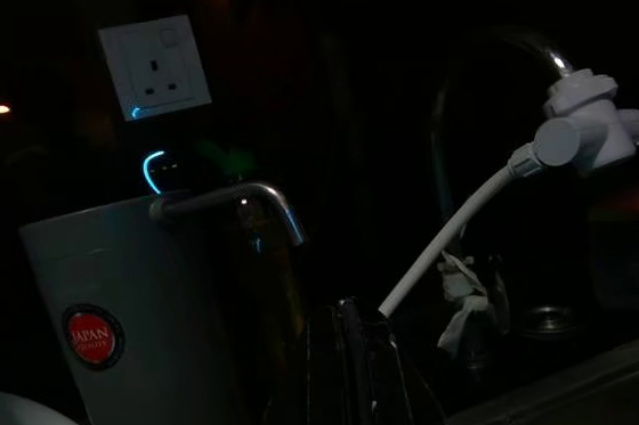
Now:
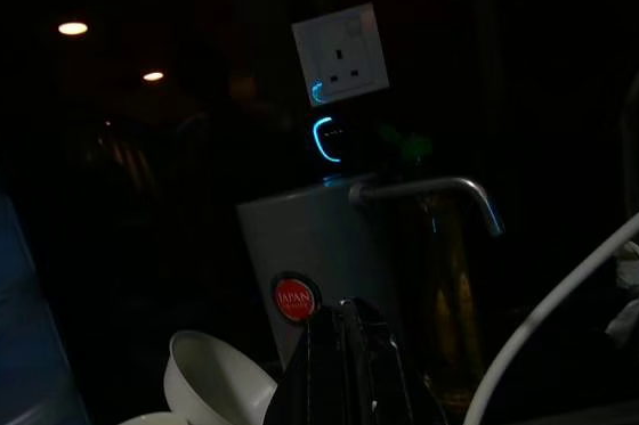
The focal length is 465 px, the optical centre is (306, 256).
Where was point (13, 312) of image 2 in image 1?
out of view
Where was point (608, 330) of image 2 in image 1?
[440, 344]
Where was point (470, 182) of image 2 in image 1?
[270, 189]
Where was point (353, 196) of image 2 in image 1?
[154, 212]
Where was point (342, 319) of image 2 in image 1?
on the gripper
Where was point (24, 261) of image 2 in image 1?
out of view
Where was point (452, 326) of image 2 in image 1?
[286, 353]
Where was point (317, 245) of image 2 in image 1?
[116, 270]
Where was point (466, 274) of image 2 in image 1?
[297, 295]
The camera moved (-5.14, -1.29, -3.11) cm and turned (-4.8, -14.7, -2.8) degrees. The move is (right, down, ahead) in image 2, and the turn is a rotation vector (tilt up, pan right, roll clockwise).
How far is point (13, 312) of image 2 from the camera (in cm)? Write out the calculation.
In image 1: out of view, so can't triangulate
Depth ≈ 38.3 cm
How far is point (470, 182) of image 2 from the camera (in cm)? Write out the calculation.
In image 1: (270, 189)
Lens distortion: small
With the camera's turn undone = (270, 189) rotated by (4.8, 14.7, 2.8) degrees = (395, 148)
Shift in x = 395 − 470 = -75 px
Pixels from centre = 395 − 306 = 89 px
Depth = (focal length × move right − pixels from centre × move ahead) ÷ shift = (465 × (-5.14) − 89 × (-3.11)) ÷ (-75) = (-2390.1 − (-276.79)) ÷ (-75) = -2113.31 ÷ (-75) = 28.2 cm
